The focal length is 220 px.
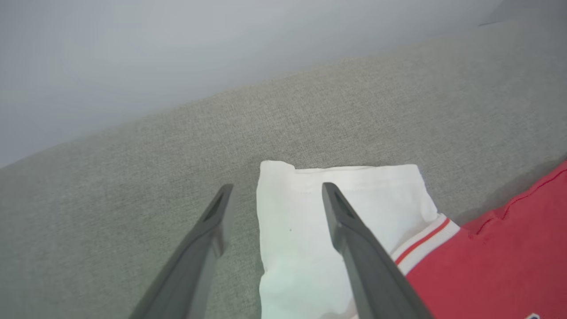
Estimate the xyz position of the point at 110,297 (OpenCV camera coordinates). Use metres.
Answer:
(-0.137, 0.114, 0.166)

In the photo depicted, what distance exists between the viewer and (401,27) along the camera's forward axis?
34.4cm

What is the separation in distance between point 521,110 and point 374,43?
225mm

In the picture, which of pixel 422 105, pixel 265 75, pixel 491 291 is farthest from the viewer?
pixel 265 75

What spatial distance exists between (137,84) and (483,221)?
0.455 metres

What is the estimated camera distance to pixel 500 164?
0.211 meters

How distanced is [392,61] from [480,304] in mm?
253

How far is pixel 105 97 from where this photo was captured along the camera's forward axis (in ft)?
1.095

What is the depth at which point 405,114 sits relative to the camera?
23.3cm

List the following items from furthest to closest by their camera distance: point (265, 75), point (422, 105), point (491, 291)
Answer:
1. point (265, 75)
2. point (422, 105)
3. point (491, 291)

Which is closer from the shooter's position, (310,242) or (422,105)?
(310,242)

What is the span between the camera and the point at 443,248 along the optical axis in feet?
0.569

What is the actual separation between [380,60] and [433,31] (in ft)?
0.699

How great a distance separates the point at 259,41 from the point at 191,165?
0.207 metres

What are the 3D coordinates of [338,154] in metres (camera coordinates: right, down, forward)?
(0.055, 0.000, 0.212)

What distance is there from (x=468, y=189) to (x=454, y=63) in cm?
16.5

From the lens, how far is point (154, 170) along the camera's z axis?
0.206 m

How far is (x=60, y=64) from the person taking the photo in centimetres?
26.4

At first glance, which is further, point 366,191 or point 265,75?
point 265,75

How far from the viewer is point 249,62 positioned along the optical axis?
0.342 m

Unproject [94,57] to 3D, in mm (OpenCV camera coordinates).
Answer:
(-240, -125, 267)

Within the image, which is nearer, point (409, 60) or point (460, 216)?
point (460, 216)

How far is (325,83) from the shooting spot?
24.6cm
